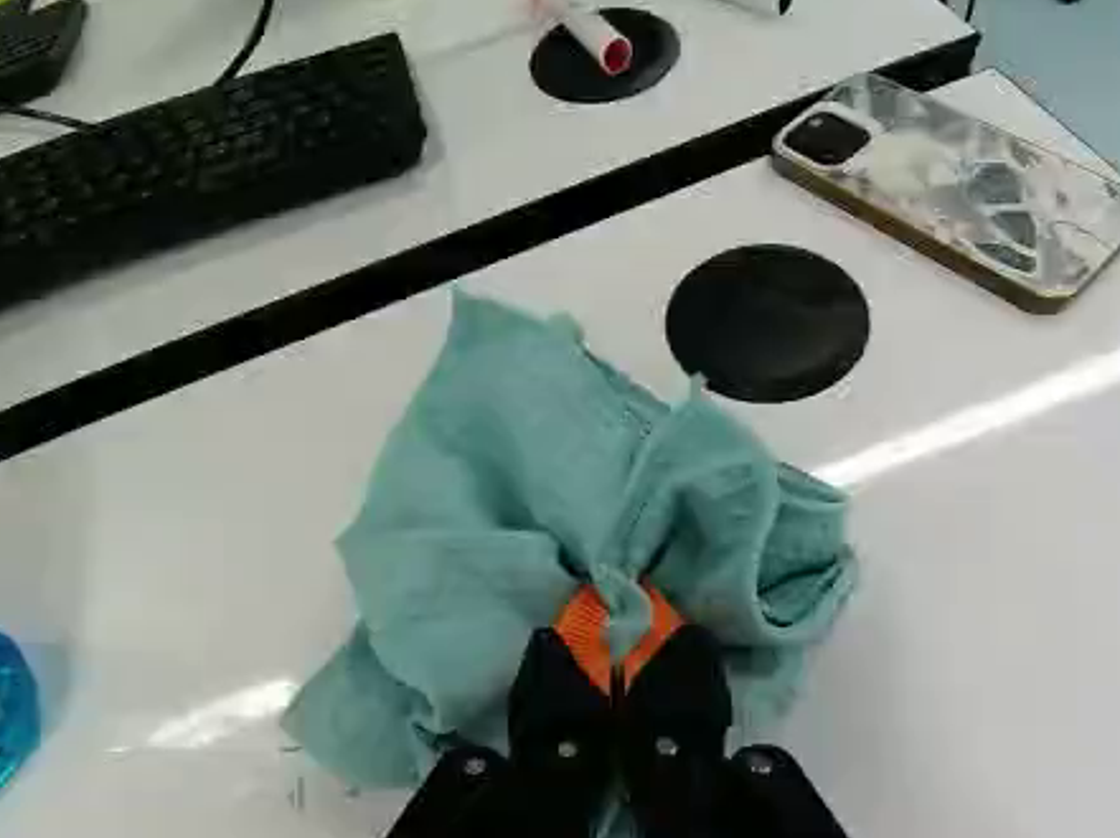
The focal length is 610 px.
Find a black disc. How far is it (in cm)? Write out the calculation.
Location: (768, 318)
Edges: (666, 323), (869, 323)
Apparent span = 869 - 666 = 203 px
Actual span ≈ 8.9 cm
Depth = focal length × actual span / apparent span = 610 × 8.9 / 203 = 26.7 cm
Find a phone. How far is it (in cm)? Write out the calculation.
Location: (1027, 222)
Edges: (793, 123), (1107, 261)
Apparent span = √((1107 - 793)² + (261 - 123)²) = 343 px
Actual span ≈ 15.9 cm
Depth = focal length × actual span / apparent span = 610 × 15.9 / 343 = 28.3 cm
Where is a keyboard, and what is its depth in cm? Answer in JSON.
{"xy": [186, 166], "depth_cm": 31.8}
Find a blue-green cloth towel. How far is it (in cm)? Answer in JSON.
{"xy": [534, 476], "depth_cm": 15.1}
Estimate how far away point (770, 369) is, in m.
0.263
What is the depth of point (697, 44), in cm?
35.9
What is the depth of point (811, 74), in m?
0.335
